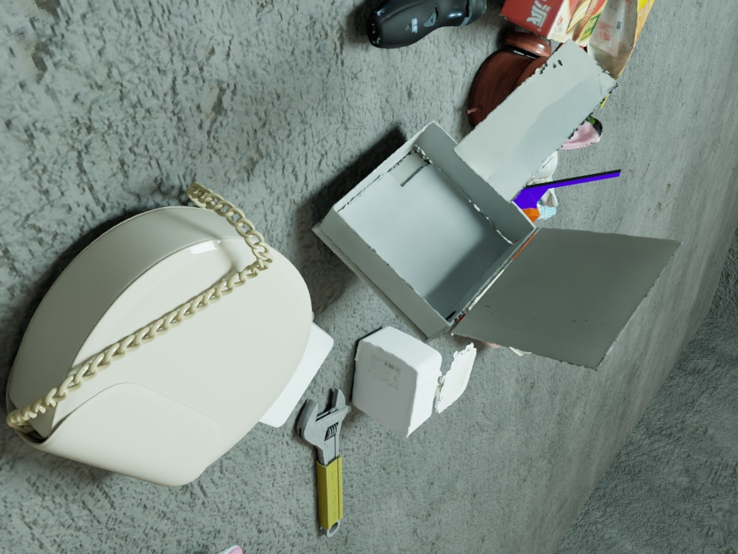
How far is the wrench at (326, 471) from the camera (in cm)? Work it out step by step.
Edge pixels: (334, 388), (325, 535)
Actual size across the view ≈ 18.6 cm
Apparent size = √((334 − 325)² + (535 − 388)²) = 147 px
Focal length ≈ 710 px
Distance from the camera = focal length × actual size ÷ apparent size = 710 × 18.6 ÷ 147 = 89.8 cm
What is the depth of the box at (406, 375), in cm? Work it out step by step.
Edge pixels: (352, 381), (468, 381)
Actual size across the view ≈ 14.6 cm
Apparent size = 468 − 352 = 116 px
Distance from the camera = focal length × actual size ÷ apparent size = 710 × 14.6 ÷ 116 = 89.4 cm
